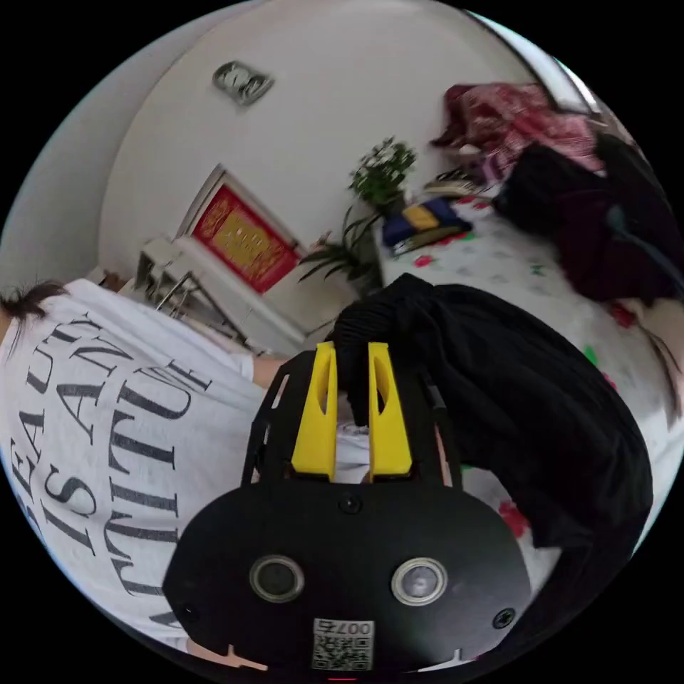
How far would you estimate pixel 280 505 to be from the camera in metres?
0.043

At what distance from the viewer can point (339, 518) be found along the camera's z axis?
4.0cm
